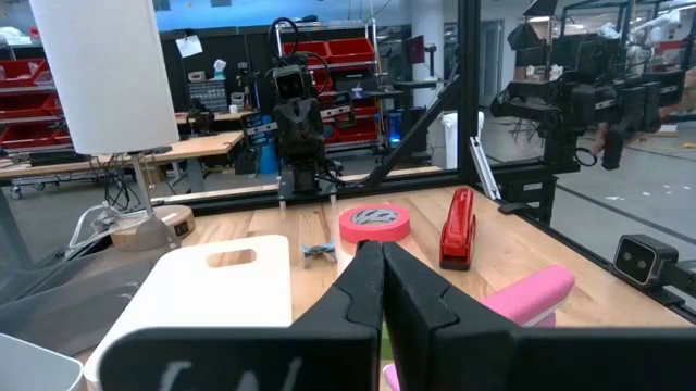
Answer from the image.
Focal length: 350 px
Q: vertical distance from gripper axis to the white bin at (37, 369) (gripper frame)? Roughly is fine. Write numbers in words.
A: One hundred forty-eight millimetres down.
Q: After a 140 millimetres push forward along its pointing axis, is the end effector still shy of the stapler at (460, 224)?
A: Yes.
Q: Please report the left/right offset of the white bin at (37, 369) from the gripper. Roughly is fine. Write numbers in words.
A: Two hundred thirty-eight millimetres left.
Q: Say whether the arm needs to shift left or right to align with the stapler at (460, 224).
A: Right.
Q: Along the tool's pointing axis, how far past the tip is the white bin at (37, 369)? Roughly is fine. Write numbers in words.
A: Ninety-nine millimetres.
